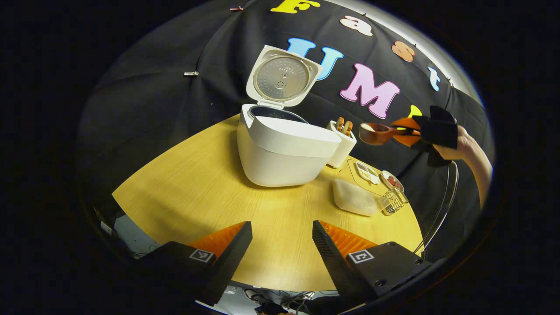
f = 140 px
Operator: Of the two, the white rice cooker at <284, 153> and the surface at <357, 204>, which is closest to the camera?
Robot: white rice cooker at <284, 153>
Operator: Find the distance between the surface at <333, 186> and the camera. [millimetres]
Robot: 428
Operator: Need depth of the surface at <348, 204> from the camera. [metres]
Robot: 0.350
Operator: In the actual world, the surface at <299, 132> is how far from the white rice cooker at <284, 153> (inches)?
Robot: 2.0
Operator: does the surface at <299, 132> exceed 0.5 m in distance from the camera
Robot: no
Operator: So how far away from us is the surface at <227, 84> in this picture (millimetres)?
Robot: 649
